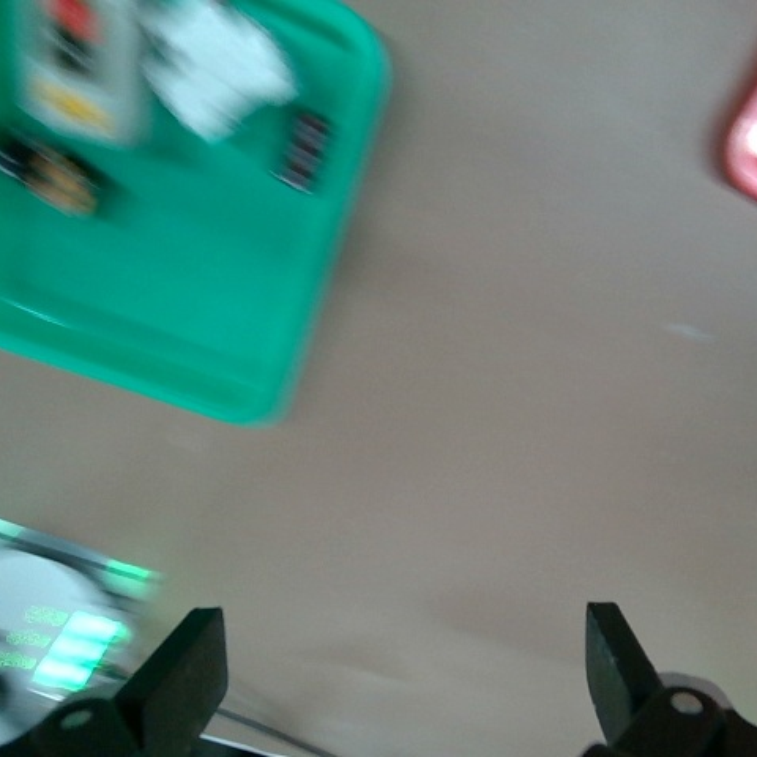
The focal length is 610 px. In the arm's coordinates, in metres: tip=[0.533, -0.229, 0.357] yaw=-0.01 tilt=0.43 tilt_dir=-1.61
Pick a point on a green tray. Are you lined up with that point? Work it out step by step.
Green tray: pixel (178, 298)
Spot straight below the gripper: (436, 238)
Error right in the image ≈ -0.214 m
Error up in the image ≈ -0.044 m
Image right, in the arm's axes = (cos(yaw), sin(yaw)) = (cos(-0.01), sin(-0.01)) = (1.000, -0.010)
Image up, in the arm's axes = (-sin(yaw), cos(yaw)) = (0.010, 1.000)
Move = error right · image right + error up · image up = -0.214 · (1.000, -0.010) + (-0.044) · (0.010, 1.000) = (-0.214, -0.042) m
New position = tip + move = (0.533, -0.229) + (-0.214, -0.042) = (0.319, -0.271) m
Distance to move = √((-0.214)² + (-0.042)²) = 0.218 m
Lined up (within 0.02 m)? 0.218 ≥ 0.02, so no
